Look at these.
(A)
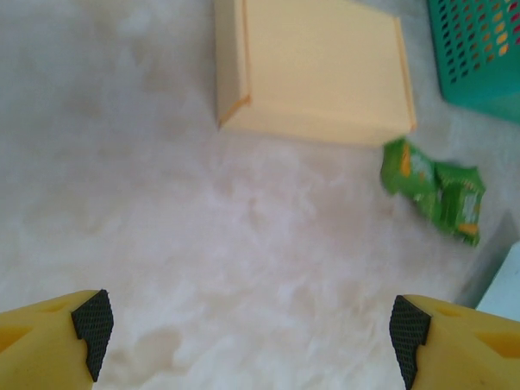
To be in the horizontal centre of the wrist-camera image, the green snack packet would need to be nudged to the left.
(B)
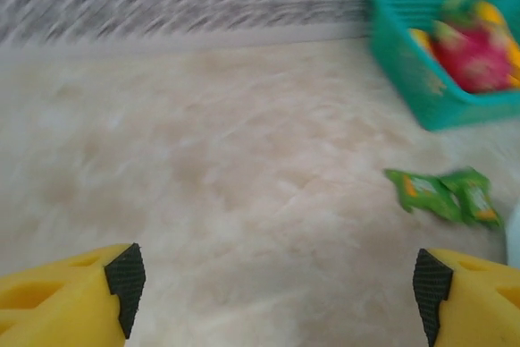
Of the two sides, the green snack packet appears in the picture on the right.
